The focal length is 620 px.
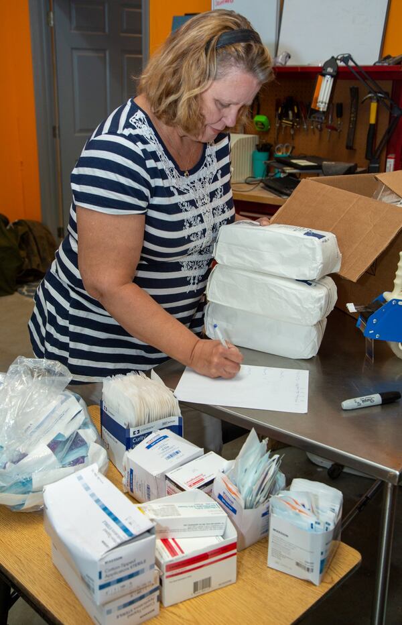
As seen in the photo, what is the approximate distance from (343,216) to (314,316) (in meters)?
0.35

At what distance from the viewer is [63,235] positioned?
5.04 metres

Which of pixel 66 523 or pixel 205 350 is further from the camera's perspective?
pixel 205 350

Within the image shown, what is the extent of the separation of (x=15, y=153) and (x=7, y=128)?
20cm

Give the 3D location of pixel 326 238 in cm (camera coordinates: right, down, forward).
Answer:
(28, -16, 136)

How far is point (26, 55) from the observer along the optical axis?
4.68 m

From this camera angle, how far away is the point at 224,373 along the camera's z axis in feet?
4.25

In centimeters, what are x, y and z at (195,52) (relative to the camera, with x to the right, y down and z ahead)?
(-1, -51, 122)

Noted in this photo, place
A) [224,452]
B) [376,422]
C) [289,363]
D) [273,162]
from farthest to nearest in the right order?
[273,162], [224,452], [289,363], [376,422]

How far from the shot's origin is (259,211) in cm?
314

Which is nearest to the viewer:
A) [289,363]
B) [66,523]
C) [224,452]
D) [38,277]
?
[66,523]

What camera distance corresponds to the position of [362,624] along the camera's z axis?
173 centimetres

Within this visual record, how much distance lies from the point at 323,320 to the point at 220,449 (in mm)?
412

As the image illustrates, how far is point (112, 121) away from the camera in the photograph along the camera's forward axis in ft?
4.26

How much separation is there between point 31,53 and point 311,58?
2.41m

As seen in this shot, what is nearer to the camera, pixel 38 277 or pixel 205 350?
pixel 205 350

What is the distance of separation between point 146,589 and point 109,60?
4.69 m

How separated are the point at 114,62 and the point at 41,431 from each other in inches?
173

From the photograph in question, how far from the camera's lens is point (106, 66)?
4809 mm

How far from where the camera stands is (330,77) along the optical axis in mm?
2949

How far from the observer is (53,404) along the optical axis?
3.53 feet

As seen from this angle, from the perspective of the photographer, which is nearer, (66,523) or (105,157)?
(66,523)

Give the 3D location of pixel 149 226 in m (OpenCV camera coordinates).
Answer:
(-0.11, -0.18, 1.32)
